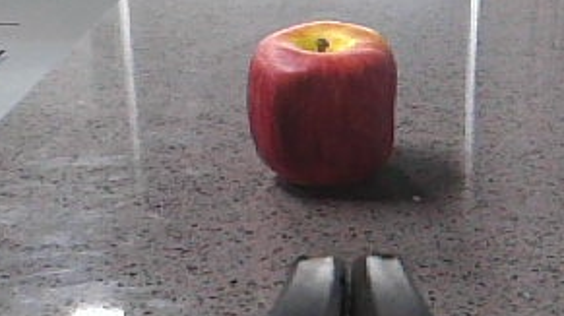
the apple at 322,78, width
Approx. 6.3 cm
